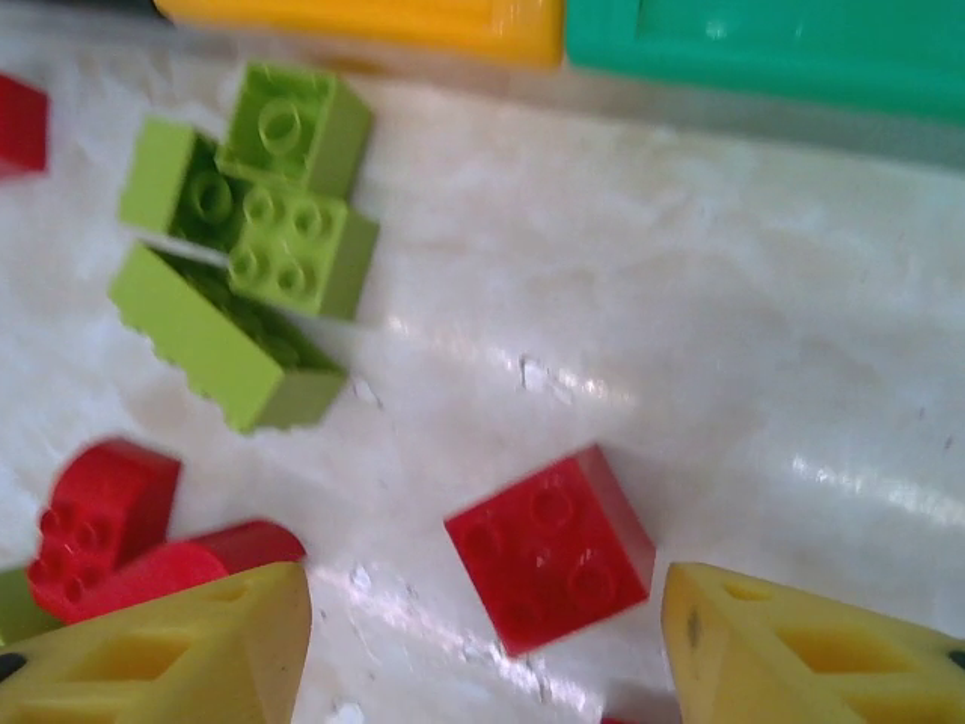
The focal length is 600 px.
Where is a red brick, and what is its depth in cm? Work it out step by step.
Location: (549, 549)
Edges: (521, 480), (592, 623)
Apparent span = √((592 − 521)² + (623 − 480)²) = 160 px
Physical span ≈ 3.1 cm
Distance from the camera = focal length × physical span / apparent span = 600 × 3.1 / 160 = 11.6 cm
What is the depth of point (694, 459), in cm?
14.6
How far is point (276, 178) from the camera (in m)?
0.162
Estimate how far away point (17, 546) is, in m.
0.217
